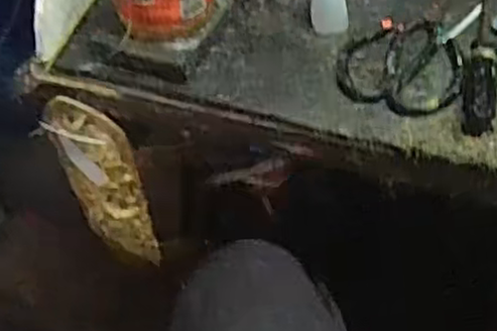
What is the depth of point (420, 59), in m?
0.589
